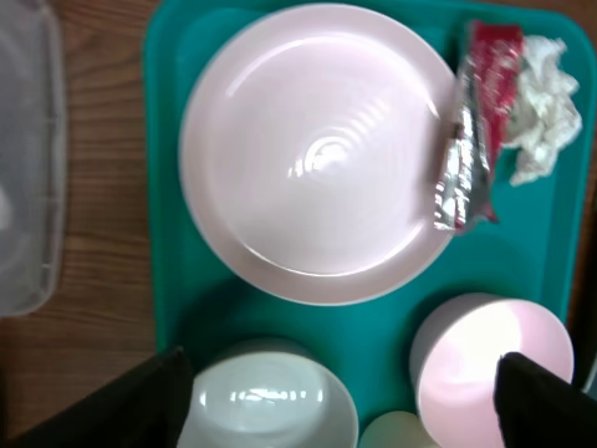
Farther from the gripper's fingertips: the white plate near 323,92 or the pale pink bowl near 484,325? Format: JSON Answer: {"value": "pale pink bowl"}
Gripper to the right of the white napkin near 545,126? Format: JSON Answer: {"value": false}
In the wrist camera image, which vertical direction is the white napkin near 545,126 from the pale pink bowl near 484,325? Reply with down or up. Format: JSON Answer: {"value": "up"}
